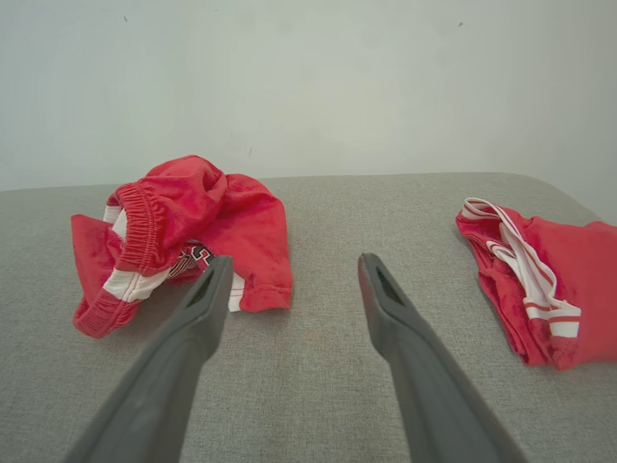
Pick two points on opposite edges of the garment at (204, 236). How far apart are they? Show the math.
Actual size ≈ 15.7 cm
Edge pixels: (75, 257), (286, 224)
Apparent size = √((286 - 75)² + (257 - 224)²) = 214 px
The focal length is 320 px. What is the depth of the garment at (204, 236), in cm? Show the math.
Depth = focal length · actual size / apparent size = 320 · 15.7 / 214 = 23.5 cm
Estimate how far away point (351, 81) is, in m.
0.552
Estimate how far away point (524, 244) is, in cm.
24.6
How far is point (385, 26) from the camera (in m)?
0.504
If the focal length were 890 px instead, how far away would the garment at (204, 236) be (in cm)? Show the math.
Depth = focal length · actual size / apparent size = 890 · 15.7 / 214 = 65.3 cm
